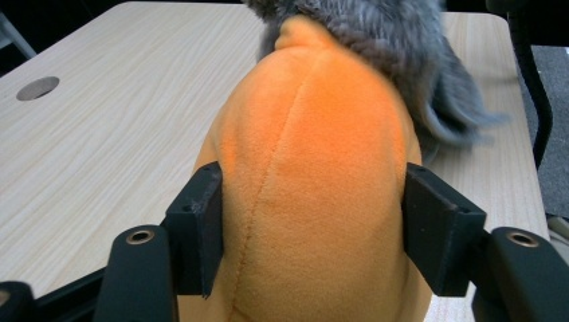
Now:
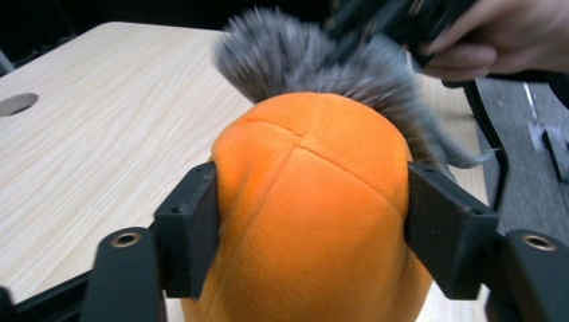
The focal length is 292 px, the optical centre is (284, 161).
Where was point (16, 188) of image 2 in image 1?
[43, 169]
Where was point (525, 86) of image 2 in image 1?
[567, 51]
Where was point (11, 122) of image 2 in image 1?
[35, 106]
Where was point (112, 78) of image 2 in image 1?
[128, 57]
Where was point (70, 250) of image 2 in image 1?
[96, 228]
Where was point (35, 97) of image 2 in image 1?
[57, 80]
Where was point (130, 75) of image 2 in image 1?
[147, 54]
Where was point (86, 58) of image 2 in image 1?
[103, 39]
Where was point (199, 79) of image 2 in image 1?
[216, 54]
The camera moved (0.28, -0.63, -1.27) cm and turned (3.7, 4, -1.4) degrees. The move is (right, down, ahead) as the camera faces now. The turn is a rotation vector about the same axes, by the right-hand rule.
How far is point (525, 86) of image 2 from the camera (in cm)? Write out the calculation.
Match in image 1: (567, 51)
Lens distortion: small
Without the rotation = (567, 51) rotated by (-3.7, -4, 1.4) degrees = (527, 84)
Shift in x = 527 - 525 = 2 px, too small to triangulate
Depth by eye ≈ 139.2 cm
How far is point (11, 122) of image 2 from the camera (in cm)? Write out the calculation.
Match in image 1: (35, 106)
Lens distortion: small
Without the rotation = (35, 106) rotated by (-3.7, -4, 1.4) degrees = (2, 116)
Shift in x = 2 - 11 = -9 px, too small to triangulate
Depth by eye ≈ 32.9 cm
